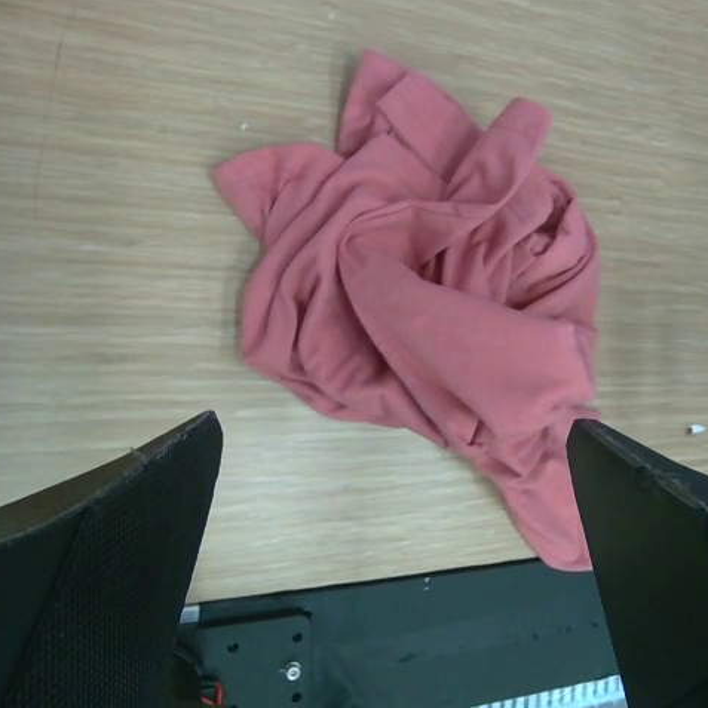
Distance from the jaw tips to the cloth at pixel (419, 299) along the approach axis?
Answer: 0.153 metres
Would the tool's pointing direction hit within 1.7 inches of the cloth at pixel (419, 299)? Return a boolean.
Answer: false
